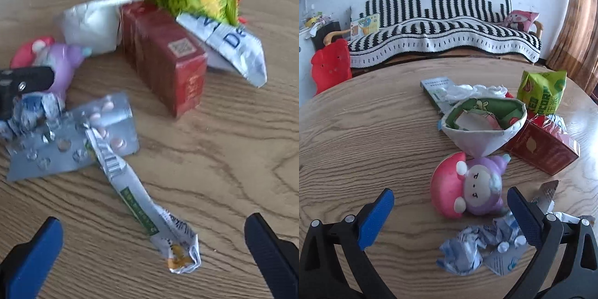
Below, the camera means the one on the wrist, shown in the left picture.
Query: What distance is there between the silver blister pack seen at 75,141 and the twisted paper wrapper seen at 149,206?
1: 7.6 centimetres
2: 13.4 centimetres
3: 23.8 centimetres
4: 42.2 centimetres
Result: 1
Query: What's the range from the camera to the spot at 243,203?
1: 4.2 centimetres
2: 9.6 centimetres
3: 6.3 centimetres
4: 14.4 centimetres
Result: 4
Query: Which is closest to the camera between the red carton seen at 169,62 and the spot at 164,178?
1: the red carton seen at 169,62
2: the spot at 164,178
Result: 1
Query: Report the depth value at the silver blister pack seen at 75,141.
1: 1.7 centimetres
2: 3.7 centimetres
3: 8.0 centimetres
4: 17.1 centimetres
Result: 4
